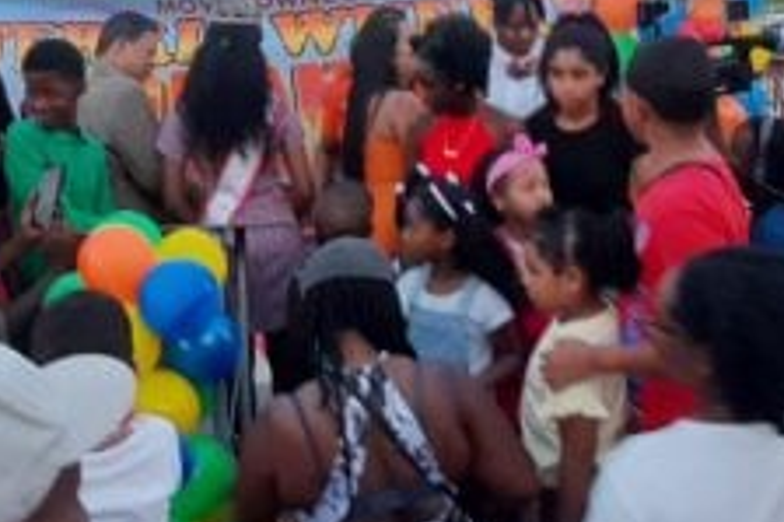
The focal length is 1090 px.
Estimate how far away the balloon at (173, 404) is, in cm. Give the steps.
Edges: (138, 381), (202, 415)
Physical size ≈ 16.3 cm
Apparent size = √((202 − 138)² + (415 − 381)²) = 72 px
Distance = focal length × physical size ÷ apparent size = 1090 × 16.3 ÷ 72 = 246.8 cm
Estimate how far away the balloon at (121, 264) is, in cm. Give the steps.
Edges: (79, 244), (145, 276)
Physical size ≈ 16.5 cm
Apparent size = √((145 − 79)² + (276 − 244)²) = 73 px
Distance = focal length × physical size ÷ apparent size = 1090 × 16.5 ÷ 73 = 246.4 cm
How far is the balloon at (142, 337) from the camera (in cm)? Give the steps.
Edges: (131, 305), (142, 378)
Physical size ≈ 16.5 cm
Apparent size = √((142 − 131)² + (378 − 305)²) = 74 px
Distance = focal length × physical size ÷ apparent size = 1090 × 16.5 ÷ 74 = 243.0 cm
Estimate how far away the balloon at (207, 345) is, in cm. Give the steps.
Edges: (165, 351), (238, 351)
Physical size ≈ 16.2 cm
Apparent size = 238 − 165 = 73 px
Distance = focal length × physical size ÷ apparent size = 1090 × 16.2 ÷ 73 = 241.9 cm
